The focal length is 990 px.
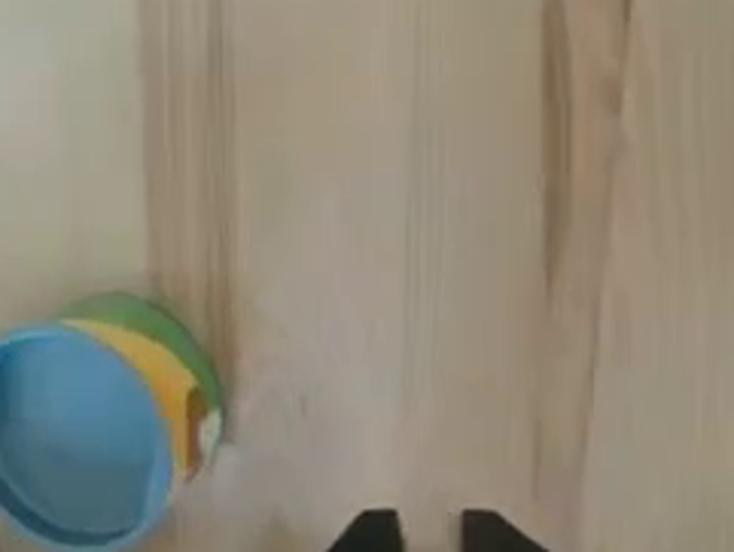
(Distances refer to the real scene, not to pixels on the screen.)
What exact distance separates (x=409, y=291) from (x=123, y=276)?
8.3 cm

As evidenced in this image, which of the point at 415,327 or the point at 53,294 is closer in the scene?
the point at 415,327

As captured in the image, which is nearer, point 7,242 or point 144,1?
point 144,1

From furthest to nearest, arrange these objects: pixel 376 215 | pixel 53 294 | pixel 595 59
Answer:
pixel 53 294 → pixel 376 215 → pixel 595 59

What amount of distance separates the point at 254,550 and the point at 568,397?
0.104 meters

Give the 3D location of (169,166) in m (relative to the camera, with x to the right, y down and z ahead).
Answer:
(-0.052, -0.028, 0.262)

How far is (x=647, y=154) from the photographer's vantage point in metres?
0.223

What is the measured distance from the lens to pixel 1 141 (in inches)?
10.94

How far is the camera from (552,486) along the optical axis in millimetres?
247

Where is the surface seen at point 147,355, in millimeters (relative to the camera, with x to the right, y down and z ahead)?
(-56, 20, 249)

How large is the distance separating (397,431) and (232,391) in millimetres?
48

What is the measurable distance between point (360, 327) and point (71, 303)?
88mm

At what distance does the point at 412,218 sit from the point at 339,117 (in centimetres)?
3.0

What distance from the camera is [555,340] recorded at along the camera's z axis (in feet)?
0.784

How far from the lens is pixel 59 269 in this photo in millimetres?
281

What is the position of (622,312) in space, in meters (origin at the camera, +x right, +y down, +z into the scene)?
(0.060, 0.009, 0.232)

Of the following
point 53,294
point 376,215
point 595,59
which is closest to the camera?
point 595,59

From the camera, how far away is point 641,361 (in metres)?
0.233

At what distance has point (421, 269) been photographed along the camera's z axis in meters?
0.246

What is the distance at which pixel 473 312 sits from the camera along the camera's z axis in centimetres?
24.4

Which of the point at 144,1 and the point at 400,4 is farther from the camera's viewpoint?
the point at 144,1

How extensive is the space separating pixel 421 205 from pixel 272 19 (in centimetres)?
5.7

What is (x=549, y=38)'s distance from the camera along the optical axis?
0.225m
